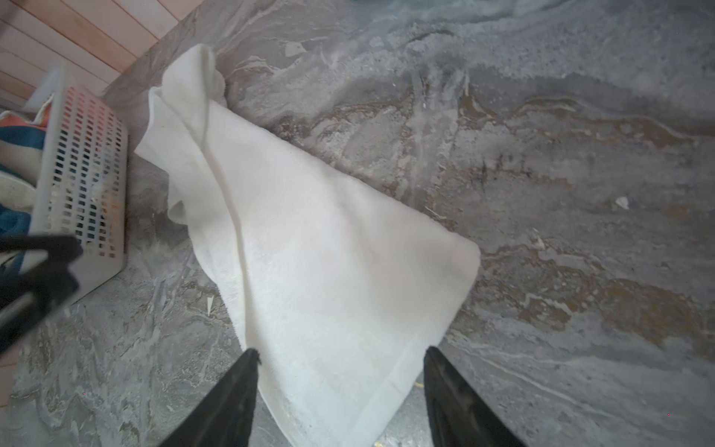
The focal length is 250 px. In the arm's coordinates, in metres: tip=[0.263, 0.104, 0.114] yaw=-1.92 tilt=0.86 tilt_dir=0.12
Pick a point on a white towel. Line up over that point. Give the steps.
White towel: pixel (343, 280)
Spot straight below the gripper: (400, 330)
Gap right in the picture ≈ -0.042 m
Gap up in the picture ≈ 0.033 m
Picture right, in the arm's axes = (cos(yaw), sin(yaw)) = (cos(-1.92), sin(-1.92)) = (-0.342, -0.940)
Picture up, in the arm's axes = (-sin(yaw), cos(yaw)) = (0.940, -0.342)
Move = gap right * picture right + gap up * picture up = -0.042 * (-0.342, -0.940) + 0.033 * (0.940, -0.342) = (0.045, 0.028) m
Target = tip + move = (0.263, 0.104) + (0.045, 0.028) = (0.308, 0.132) m
Length of the move = sqrt(0.045^2 + 0.028^2) = 0.053 m
Lined up before moving (within 0.02 m)? 0.053 >= 0.02, so no
